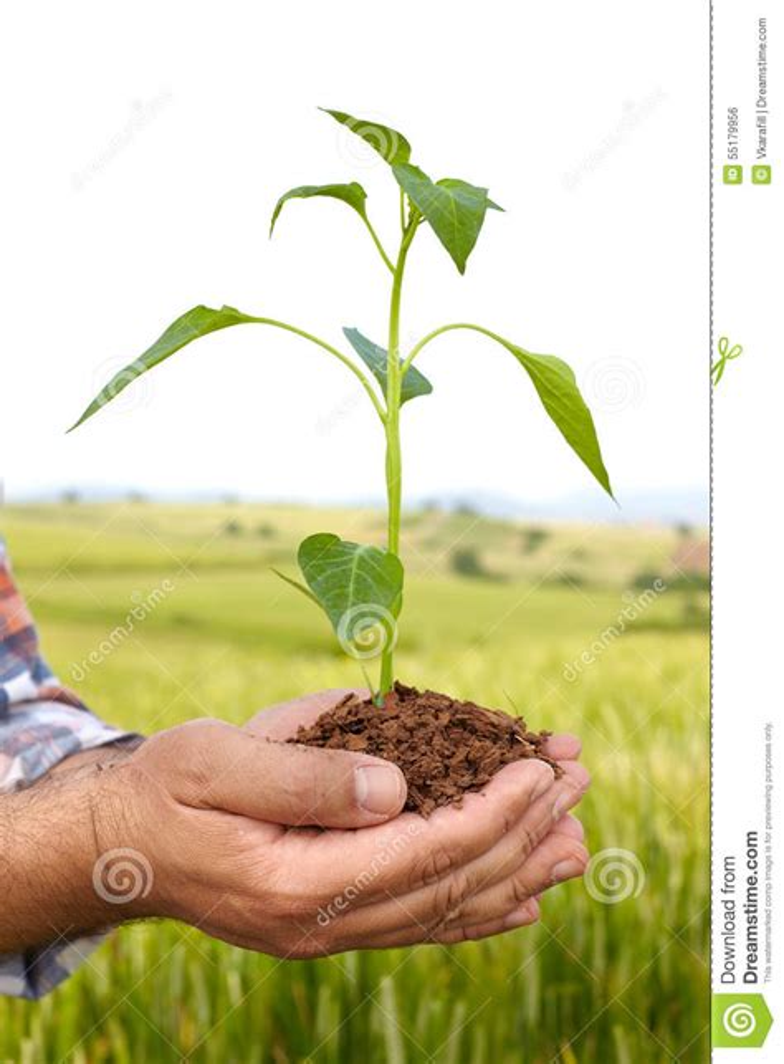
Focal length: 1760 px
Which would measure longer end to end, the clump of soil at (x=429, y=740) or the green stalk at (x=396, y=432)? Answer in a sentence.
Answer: my pick is the green stalk
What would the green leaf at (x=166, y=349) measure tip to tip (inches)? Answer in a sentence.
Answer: It comes to about 2.9 inches.
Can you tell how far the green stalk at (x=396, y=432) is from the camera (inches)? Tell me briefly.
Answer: Roughly 25.2 inches from the viewpoint.
